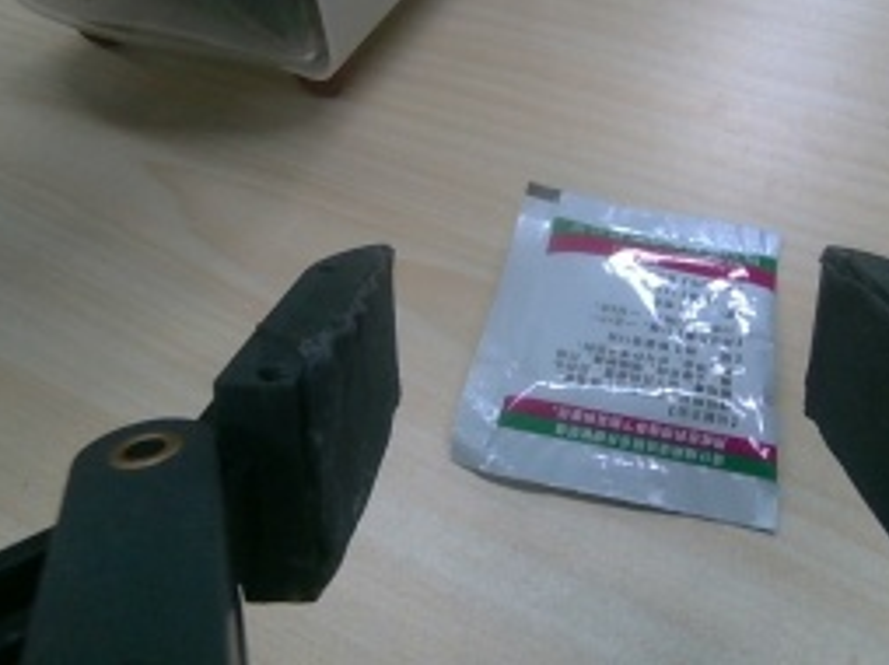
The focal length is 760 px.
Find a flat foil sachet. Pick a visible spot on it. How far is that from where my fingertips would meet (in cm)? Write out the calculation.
Where the fingertips would meet: pixel (593, 303), depth ≈ 11.2 cm
Flat foil sachet: pixel (631, 351), depth ≈ 17.3 cm
Ahead = object depth − fingertip depth = 17.3 − 11.2 = 6.1 cm
Right of the fingertips ≈ 1.4 cm
Down from the fingertips ≈ 1.6 cm
Straight-line distance = √(ahead² + right² + down²) = √(6.1² + 1.4² + 1.6²) = 6.5 cm
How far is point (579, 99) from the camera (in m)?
0.247
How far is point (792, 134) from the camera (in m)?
0.235
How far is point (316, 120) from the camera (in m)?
0.242
